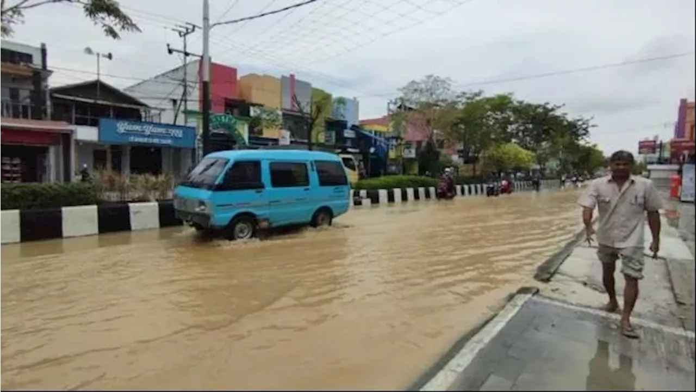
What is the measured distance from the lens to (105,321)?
5199 mm

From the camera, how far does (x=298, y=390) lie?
181 centimetres

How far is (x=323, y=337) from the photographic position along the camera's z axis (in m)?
4.42

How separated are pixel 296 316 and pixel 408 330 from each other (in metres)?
1.19

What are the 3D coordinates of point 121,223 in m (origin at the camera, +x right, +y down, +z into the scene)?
(-4.89, 0.59, 11.45)

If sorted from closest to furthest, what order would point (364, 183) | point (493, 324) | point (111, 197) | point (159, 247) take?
1. point (493, 324)
2. point (159, 247)
3. point (111, 197)
4. point (364, 183)

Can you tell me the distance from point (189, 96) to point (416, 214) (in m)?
20.9

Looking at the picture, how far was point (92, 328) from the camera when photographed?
5031 millimetres

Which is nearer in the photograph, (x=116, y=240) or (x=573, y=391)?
(x=573, y=391)

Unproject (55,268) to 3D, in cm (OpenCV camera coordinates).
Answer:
(-429, 105, 777)

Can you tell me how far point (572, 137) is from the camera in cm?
5228

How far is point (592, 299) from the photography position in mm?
5469

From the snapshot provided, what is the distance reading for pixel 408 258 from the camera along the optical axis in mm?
8438

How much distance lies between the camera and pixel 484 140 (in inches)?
1495

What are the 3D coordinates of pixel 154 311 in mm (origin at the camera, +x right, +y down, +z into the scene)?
(-2003, 1192, 5500)

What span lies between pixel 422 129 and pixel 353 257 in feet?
103

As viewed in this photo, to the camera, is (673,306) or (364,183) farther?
(364,183)

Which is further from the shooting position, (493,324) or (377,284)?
(377,284)

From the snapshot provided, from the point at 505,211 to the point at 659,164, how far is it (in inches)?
200

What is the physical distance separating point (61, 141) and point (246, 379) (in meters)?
25.2

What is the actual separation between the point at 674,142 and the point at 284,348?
138 inches

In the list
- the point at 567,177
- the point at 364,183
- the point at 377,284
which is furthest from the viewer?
the point at 567,177

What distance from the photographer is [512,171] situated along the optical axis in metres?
47.0
